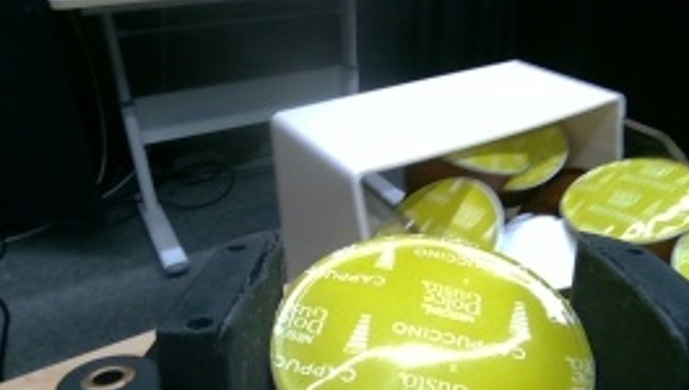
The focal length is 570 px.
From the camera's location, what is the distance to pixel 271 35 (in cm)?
184.6

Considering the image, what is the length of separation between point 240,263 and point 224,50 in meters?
1.824

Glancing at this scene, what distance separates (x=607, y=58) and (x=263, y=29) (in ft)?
3.362

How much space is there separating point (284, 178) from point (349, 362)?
15.8 cm

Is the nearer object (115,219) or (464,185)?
(464,185)

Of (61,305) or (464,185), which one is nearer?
(464,185)

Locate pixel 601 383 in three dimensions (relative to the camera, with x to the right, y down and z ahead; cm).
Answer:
(4.1, 3.0, 8.5)

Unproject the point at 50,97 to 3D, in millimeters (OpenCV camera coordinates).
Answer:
(-697, -229, 1398)

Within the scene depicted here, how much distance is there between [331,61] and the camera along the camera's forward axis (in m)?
1.959

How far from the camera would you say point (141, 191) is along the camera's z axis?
1.752m

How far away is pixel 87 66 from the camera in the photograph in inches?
66.86

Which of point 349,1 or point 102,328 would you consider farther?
point 349,1

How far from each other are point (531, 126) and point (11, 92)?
58.36 inches

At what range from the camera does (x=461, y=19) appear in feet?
7.258

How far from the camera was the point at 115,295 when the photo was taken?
1.489 metres

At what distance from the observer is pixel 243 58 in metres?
1.849

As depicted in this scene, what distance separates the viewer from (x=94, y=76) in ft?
5.639
